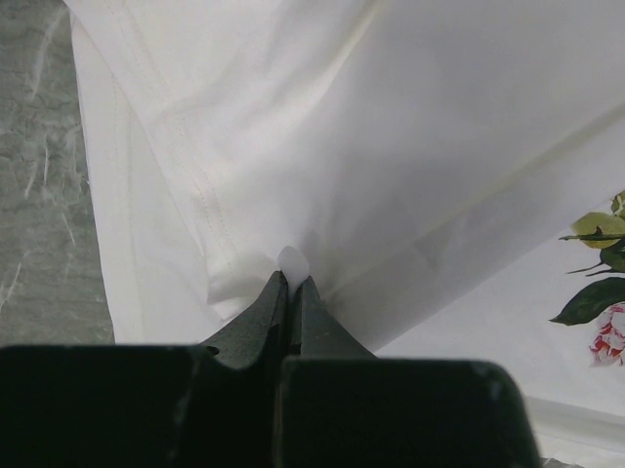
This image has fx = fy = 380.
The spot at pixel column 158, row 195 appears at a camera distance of 196mm.
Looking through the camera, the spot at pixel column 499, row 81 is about 160mm away.
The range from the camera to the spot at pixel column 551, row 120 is 168mm.
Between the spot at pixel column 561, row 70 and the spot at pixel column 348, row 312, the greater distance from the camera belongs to the spot at pixel column 348, row 312.
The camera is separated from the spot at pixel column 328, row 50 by 157mm.
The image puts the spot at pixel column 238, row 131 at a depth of 179mm.
